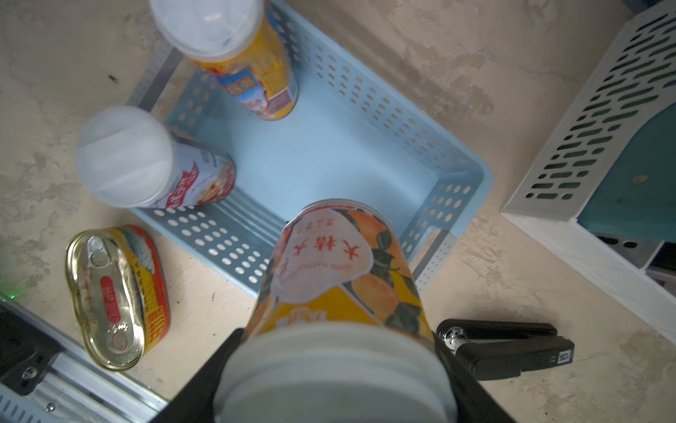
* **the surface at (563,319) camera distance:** 31.4 cm.
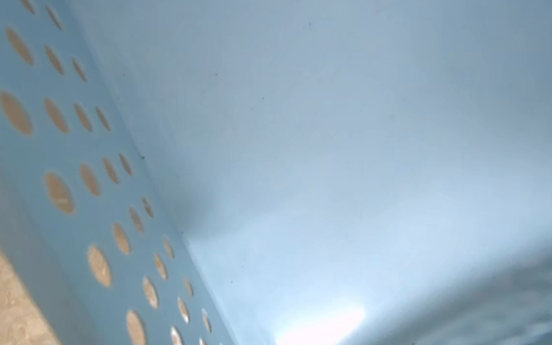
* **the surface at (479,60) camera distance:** 13.8 cm.
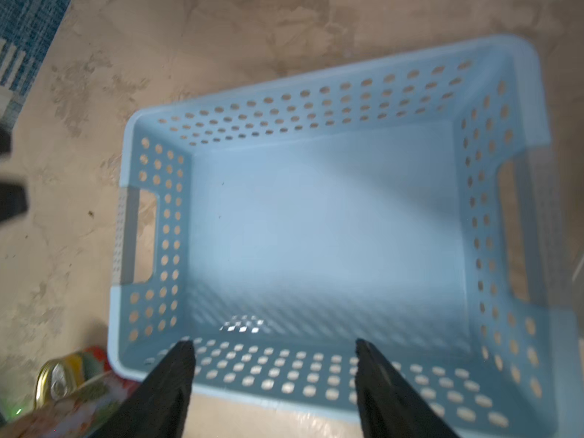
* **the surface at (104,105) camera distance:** 34.8 cm.
